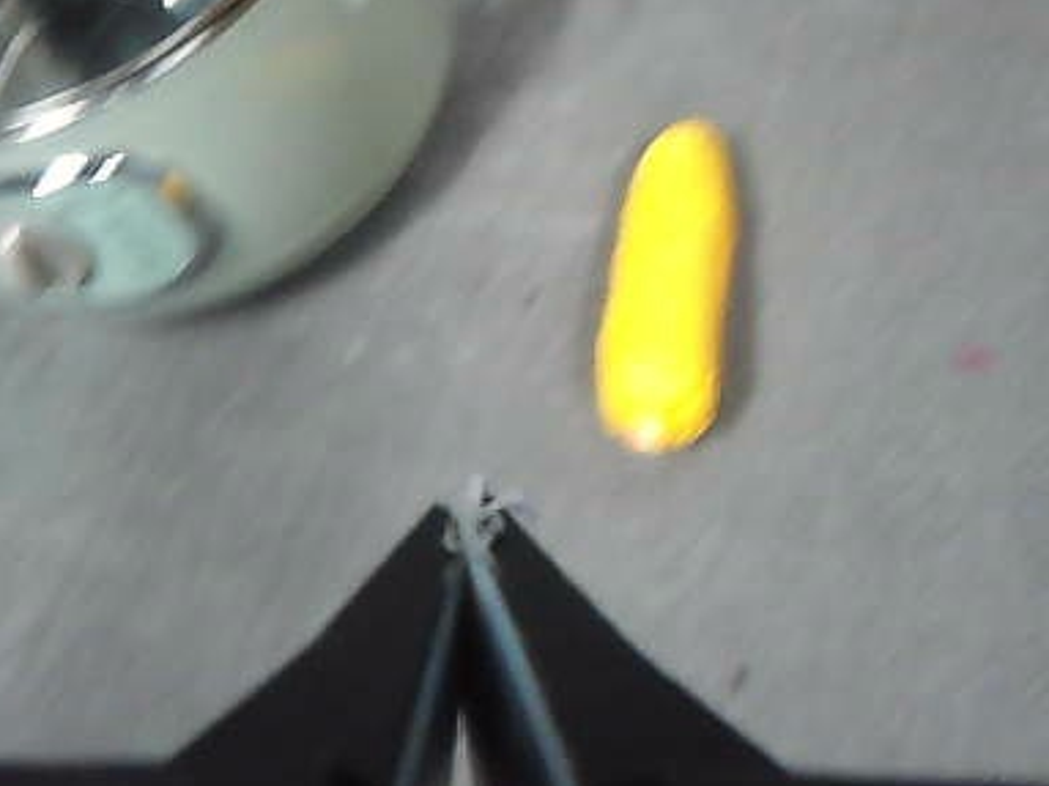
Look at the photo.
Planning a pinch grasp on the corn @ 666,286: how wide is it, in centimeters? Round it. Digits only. 4
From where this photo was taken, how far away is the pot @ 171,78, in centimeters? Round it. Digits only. 41
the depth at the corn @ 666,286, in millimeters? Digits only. 420
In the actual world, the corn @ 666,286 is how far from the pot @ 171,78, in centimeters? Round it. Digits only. 18
